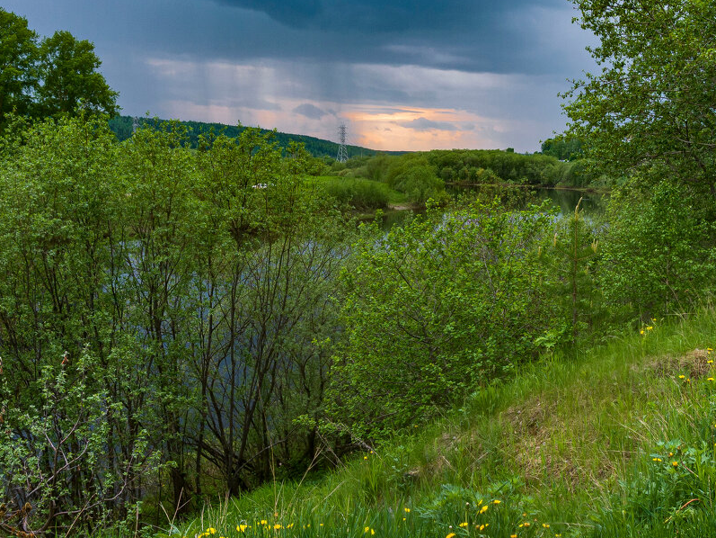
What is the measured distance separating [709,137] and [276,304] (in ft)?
44.0

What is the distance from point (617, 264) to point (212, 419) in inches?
553

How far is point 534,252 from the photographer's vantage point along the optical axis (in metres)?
10.6

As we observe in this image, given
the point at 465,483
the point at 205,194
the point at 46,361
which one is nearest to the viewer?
the point at 465,483

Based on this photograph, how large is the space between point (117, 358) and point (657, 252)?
1190 cm

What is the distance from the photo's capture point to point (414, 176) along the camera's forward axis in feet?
233

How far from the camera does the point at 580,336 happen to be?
972cm

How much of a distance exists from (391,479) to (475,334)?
165 inches

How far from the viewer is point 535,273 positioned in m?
10.3

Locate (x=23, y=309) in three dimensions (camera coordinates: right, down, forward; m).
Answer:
(-7.75, 0.93, 12.81)

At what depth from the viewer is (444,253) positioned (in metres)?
11.0

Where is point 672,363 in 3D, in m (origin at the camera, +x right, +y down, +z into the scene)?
(3.59, 1.08, 5.80)

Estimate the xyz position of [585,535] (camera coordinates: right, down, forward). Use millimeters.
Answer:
(1323, 1542, 3016)

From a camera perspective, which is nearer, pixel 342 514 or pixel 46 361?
pixel 342 514

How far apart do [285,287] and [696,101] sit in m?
12.8

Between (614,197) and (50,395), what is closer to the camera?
(50,395)

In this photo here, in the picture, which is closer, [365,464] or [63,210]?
[365,464]

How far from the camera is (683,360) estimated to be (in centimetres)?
577

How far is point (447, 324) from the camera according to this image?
9.92 m

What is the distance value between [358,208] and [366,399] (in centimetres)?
5865

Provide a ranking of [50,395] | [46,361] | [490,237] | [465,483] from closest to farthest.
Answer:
[465,483] < [50,395] < [490,237] < [46,361]

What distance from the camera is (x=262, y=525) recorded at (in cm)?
345

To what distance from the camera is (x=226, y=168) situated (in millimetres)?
16306
